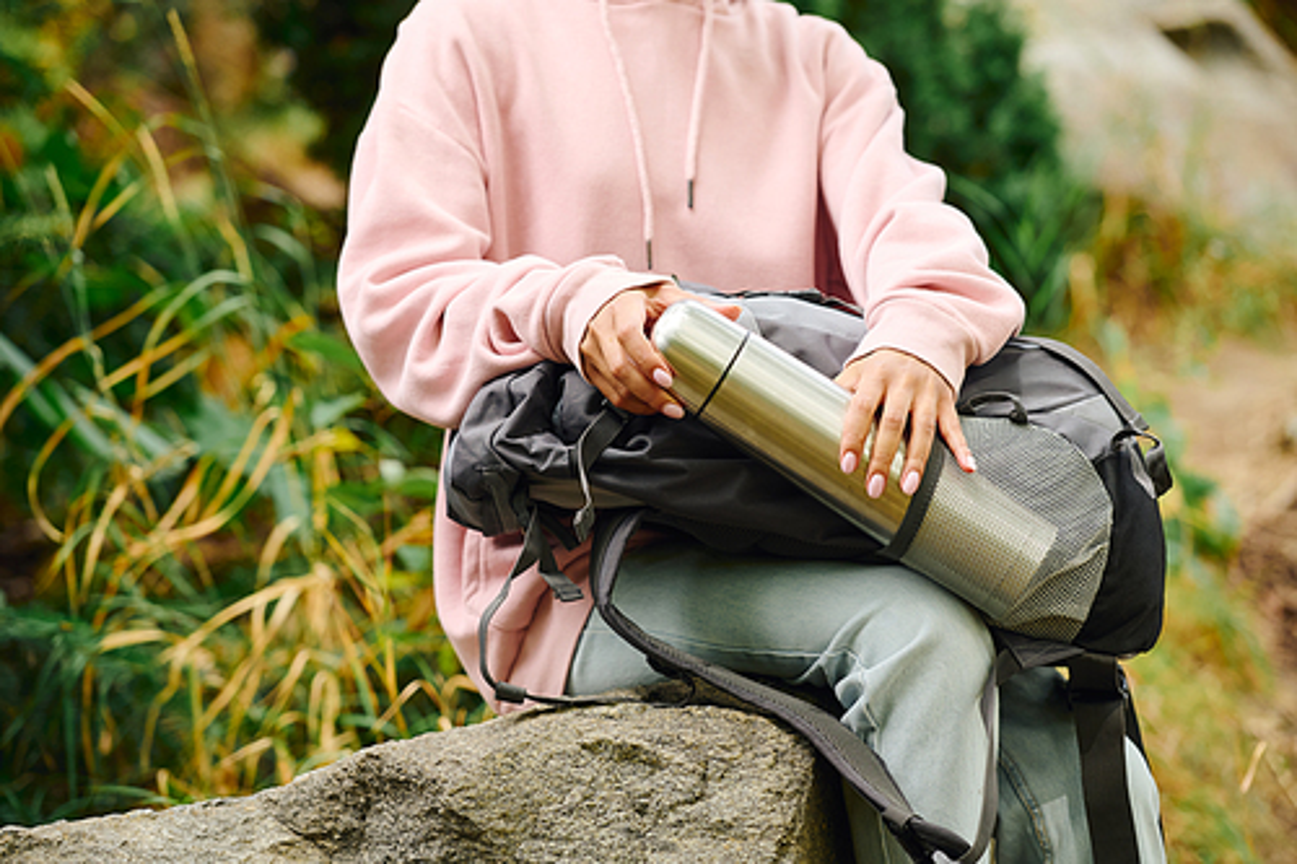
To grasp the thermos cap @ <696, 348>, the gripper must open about 2.7 inches.
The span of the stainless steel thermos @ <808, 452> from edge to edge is 2.7 inches.
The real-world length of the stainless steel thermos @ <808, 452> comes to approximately 11.2 inches.
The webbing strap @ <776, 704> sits 38.0 inches from the camera.
